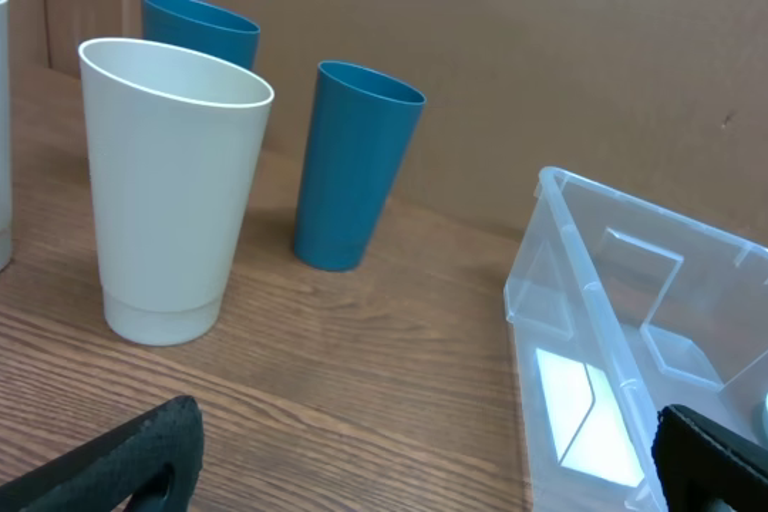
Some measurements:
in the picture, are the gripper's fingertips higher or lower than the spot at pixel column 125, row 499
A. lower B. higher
B
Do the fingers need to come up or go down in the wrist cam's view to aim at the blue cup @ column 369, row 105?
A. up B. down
A
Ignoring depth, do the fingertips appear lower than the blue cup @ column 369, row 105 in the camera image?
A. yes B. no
A
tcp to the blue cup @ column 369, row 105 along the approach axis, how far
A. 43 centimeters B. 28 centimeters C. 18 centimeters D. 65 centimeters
B
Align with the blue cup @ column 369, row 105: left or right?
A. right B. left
B
